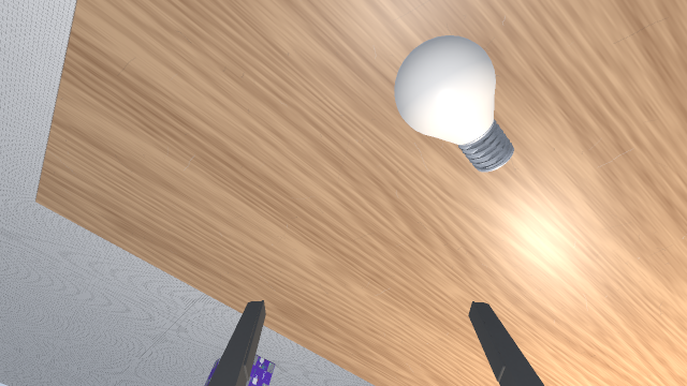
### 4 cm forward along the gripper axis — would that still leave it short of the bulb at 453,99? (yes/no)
Yes.

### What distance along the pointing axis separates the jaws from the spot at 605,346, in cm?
About 14.5 cm.

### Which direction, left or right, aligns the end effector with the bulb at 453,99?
Right.

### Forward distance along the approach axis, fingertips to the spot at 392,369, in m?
About 0.194 m.

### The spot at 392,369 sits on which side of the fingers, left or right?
Right.

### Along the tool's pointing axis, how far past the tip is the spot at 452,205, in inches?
About 5.8 in.

